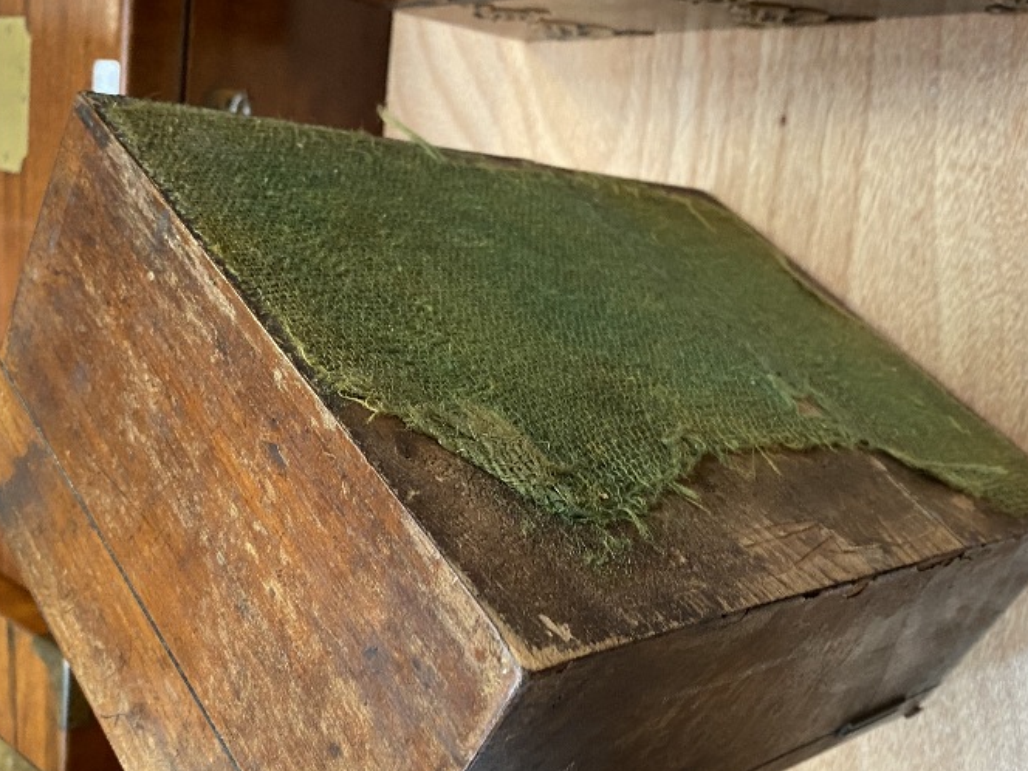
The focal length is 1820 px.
Operator: How far from the camera would you say the brass name plate is in centimeters? No need to be exact.
Robot: The photo places the brass name plate at a depth of 66 centimetres.
Operator: Estimate how far the brass name plate at pixel (8,93) lies from the spot at (143,607) in the physical scene. Measure in centimeters. No need to be exact.
Robot: A string stretched from the spot at (143,607) to the brass name plate at pixel (8,93) would measure 30 centimetres.
Operator: How far does the spot at (143,607) lie from the point of view of this shot in centimeters? No need to be exact.
Robot: Looking through the camera, the spot at (143,607) is about 44 centimetres away.
Operator: Say how far the spot at (474,488) is from the spot at (889,202). Measure in centimeters. No need to be exact.
Robot: In the real scene, the spot at (474,488) and the spot at (889,202) are separated by 29 centimetres, point to point.
Operator: Quick sanity check: the spot at (889,202) more than 130 centimetres out from the camera?
Robot: No
Operator: Under 100 centimetres from the camera, the spot at (276,89)?
Robot: Yes
